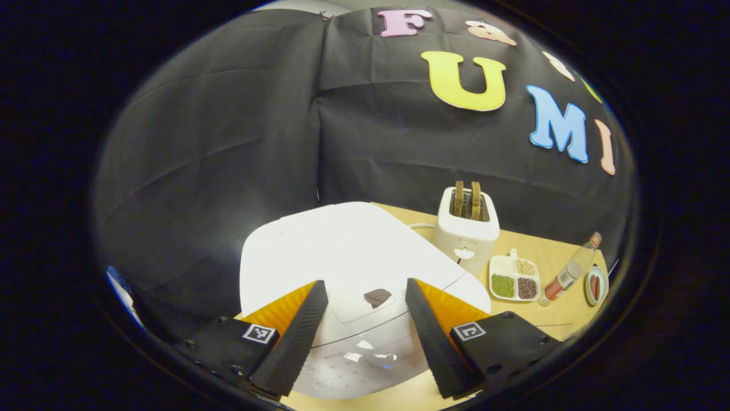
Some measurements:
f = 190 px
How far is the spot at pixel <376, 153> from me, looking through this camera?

768 millimetres

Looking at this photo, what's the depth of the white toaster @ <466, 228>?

312 millimetres

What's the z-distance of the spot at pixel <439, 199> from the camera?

727 millimetres

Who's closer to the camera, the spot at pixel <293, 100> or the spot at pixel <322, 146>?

the spot at pixel <293, 100>

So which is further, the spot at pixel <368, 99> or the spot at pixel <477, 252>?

the spot at pixel <368, 99>

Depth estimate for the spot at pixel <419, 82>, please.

541 millimetres

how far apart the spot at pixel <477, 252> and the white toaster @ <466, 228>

65 millimetres

